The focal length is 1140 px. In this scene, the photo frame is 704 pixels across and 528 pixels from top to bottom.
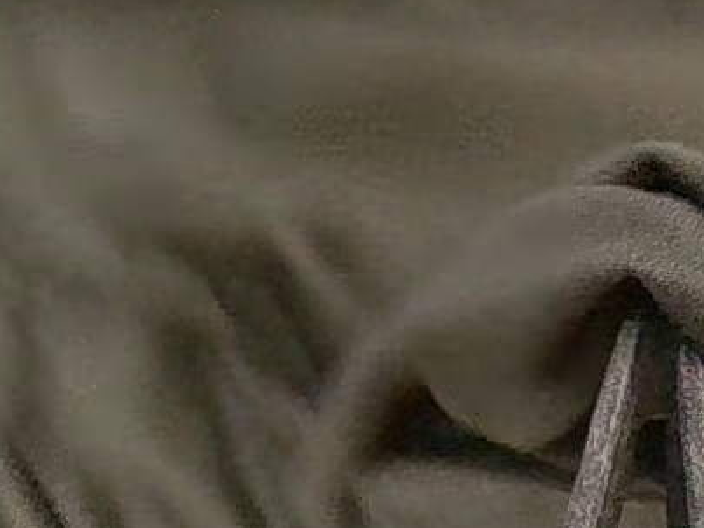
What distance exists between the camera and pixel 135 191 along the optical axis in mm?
215

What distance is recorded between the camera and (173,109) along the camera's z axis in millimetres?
225

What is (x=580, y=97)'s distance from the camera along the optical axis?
234 millimetres

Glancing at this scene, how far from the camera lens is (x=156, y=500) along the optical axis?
0.199 meters

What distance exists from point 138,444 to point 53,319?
0.026 metres

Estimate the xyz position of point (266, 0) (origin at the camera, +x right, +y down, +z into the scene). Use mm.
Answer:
(-15, -50, 232)

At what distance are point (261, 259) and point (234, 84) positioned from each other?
3.6 cm

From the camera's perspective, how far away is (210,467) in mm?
205

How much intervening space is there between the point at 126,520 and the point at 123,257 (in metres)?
0.045

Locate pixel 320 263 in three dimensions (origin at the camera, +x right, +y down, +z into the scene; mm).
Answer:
(-5, 0, 213)

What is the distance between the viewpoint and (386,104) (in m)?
0.228

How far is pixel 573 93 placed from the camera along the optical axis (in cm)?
23.4

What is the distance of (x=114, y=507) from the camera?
197 mm

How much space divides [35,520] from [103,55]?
84 mm

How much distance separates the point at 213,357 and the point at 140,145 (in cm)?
4.0

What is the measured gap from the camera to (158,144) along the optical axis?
21.8 centimetres

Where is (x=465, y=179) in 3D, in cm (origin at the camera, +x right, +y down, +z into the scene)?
(2.3, -1.7, 22.9)
